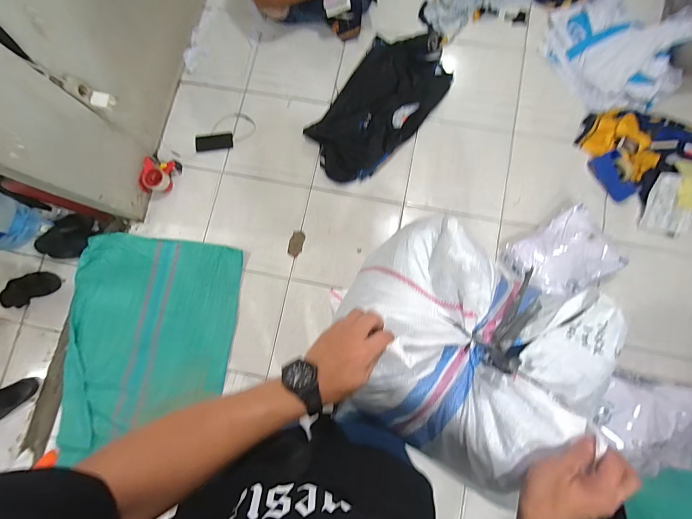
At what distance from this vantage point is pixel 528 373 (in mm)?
471

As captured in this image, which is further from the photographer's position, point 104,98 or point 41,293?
point 41,293

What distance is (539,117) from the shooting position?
1423 millimetres

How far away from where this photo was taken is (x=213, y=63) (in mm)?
1524

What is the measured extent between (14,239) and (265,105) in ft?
4.14

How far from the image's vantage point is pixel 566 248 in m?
1.23

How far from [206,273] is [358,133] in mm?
880

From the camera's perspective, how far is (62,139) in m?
1.02

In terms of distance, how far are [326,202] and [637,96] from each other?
1326 mm

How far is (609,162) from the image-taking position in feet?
4.44

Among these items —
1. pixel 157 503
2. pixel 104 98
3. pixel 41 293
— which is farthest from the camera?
pixel 41 293

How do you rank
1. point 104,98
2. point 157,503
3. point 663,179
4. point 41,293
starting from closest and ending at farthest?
point 157,503, point 104,98, point 663,179, point 41,293

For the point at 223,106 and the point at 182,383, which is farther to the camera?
the point at 223,106

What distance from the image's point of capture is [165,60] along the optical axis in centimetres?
141.7

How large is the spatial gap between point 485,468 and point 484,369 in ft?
0.45

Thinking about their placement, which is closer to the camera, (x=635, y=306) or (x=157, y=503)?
(x=157, y=503)

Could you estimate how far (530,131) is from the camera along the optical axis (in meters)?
1.42

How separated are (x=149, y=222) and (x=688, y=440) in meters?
2.20

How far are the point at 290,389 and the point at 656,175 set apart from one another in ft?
5.46

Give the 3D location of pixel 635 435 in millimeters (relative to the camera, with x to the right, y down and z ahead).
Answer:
(801, 488, 919)

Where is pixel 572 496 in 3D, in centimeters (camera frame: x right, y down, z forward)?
(26.2, 27.4, 38.3)

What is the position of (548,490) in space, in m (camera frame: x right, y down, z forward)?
(0.241, 0.275, 0.395)

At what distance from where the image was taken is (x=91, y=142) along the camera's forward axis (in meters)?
1.12
